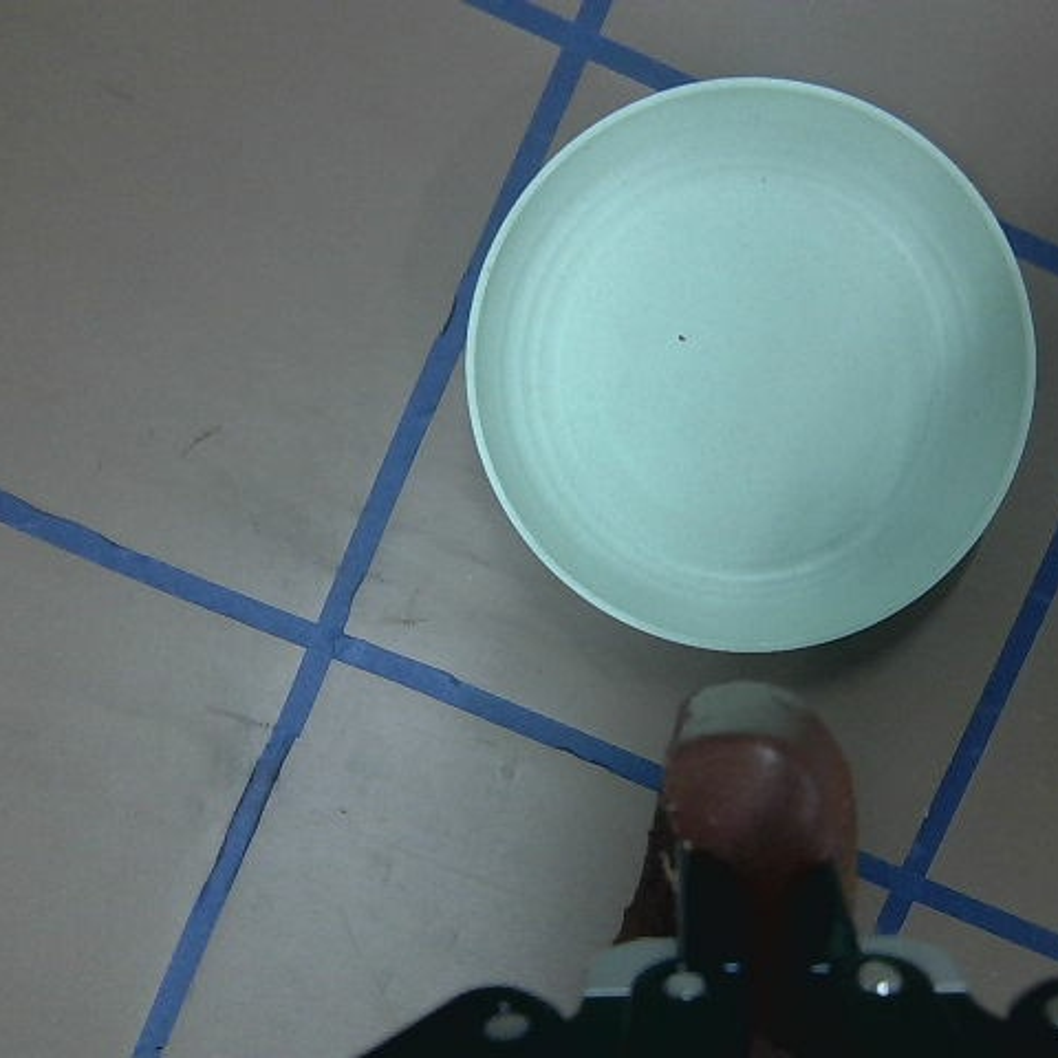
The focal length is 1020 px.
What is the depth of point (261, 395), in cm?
37.4
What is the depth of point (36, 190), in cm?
36.7
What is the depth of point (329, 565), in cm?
37.8
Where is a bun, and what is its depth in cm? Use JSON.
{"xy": [759, 801], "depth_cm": 14.5}
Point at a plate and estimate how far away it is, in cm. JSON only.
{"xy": [752, 364], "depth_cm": 37.6}
